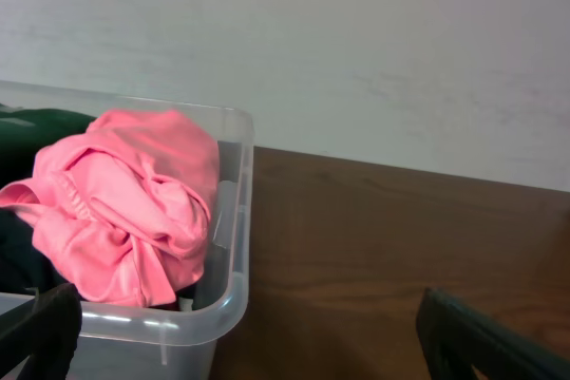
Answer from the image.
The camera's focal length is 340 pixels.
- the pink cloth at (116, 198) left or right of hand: left
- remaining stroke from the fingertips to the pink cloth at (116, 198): 9 cm
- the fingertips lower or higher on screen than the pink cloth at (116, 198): lower
